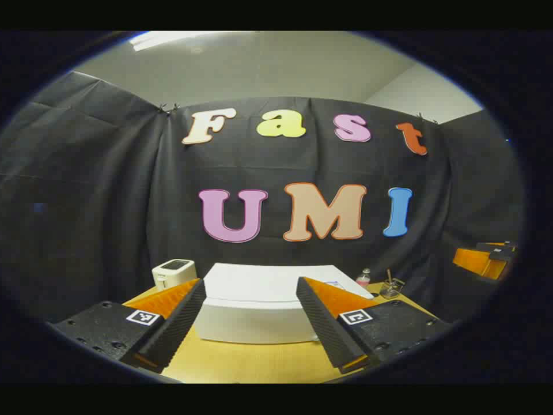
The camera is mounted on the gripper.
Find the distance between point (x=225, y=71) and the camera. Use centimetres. Around 91.5 centimetres.
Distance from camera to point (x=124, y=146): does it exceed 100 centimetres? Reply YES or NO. NO.
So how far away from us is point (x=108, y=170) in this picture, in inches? Around 19.9 inches.
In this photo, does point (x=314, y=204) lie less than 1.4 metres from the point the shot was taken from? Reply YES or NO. YES.
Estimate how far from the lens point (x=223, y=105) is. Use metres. Around 0.770 metres.
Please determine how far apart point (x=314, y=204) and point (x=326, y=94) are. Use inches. Around 27.4 inches.
